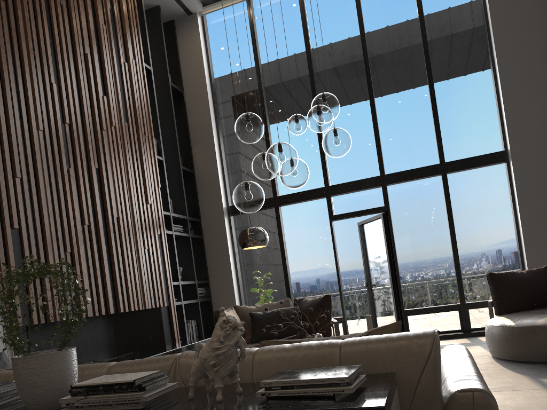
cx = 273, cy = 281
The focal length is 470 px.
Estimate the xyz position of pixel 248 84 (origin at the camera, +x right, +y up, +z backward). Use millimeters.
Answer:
(-412, 3263, -7762)

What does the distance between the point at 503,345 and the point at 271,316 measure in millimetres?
2560

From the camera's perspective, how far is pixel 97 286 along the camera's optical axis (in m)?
4.89

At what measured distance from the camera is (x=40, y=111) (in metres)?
4.48

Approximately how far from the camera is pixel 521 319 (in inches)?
182

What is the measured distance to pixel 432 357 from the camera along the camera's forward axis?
1.50 metres

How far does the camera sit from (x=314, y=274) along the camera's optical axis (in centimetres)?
749

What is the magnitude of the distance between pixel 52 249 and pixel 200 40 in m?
5.05

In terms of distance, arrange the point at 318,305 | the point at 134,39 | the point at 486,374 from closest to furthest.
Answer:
the point at 486,374 < the point at 318,305 < the point at 134,39

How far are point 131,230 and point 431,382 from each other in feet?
15.5

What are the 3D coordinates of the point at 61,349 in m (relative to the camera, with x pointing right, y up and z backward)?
(-0.77, -0.25, -1.69)

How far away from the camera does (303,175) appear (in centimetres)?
354

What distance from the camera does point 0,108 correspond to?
4.01 metres

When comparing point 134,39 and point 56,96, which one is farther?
point 134,39

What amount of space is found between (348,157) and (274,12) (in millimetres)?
2731

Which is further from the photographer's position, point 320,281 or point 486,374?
point 320,281

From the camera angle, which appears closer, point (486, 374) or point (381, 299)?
point (486, 374)

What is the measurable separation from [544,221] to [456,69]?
2523 mm

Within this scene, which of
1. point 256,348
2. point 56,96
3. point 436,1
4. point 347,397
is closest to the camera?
point 347,397

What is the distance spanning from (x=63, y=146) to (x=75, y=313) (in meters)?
3.60

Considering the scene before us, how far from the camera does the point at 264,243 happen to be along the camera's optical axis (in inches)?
190

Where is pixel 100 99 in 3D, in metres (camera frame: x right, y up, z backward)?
(-1.98, 2.08, -5.35)

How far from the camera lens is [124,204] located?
5555 millimetres
